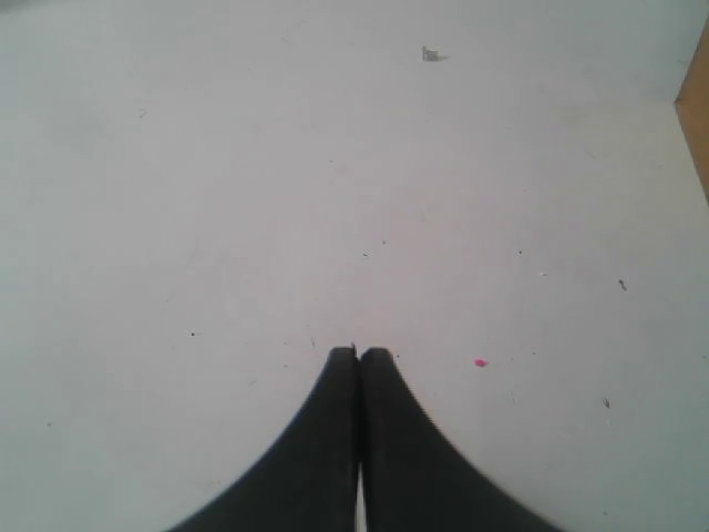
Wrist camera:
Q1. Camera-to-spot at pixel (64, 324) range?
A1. about 0.268 m

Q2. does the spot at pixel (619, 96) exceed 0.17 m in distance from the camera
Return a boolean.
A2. true

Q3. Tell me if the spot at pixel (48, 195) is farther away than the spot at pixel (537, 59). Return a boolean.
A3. false

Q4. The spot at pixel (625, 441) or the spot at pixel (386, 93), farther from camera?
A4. the spot at pixel (386, 93)

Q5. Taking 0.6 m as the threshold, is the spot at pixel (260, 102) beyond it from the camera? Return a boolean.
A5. false

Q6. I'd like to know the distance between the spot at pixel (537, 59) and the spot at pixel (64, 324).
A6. about 0.357 m

